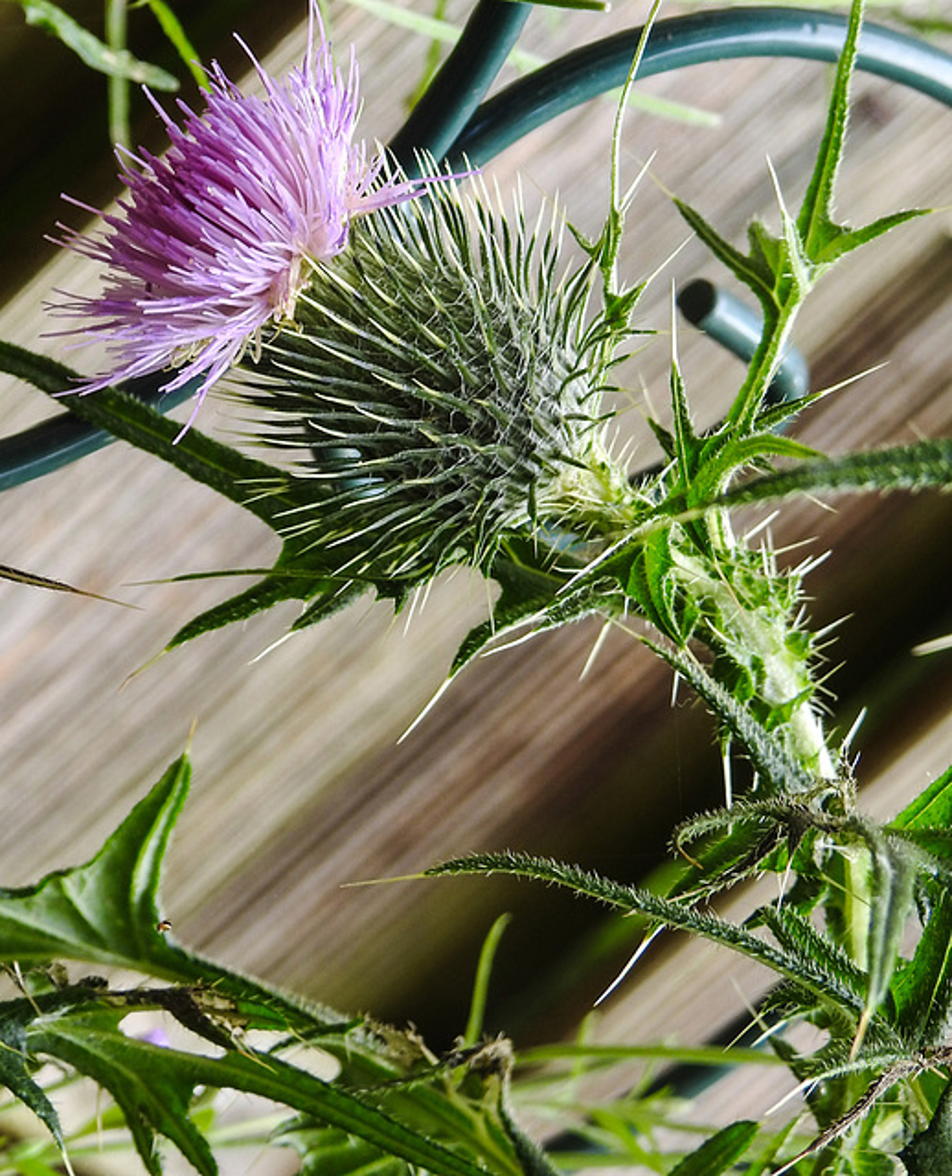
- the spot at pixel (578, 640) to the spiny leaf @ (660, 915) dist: 10.4 centimeters
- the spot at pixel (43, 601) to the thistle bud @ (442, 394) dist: 9.1 centimeters
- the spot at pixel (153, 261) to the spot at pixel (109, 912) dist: 6.8 centimeters
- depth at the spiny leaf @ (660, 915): 13.0 centimeters
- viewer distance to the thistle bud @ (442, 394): 16.6 centimeters
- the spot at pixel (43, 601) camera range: 23.0 centimeters
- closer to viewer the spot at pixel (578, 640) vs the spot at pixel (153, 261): the spot at pixel (153, 261)
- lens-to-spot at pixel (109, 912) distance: 16.3 centimeters
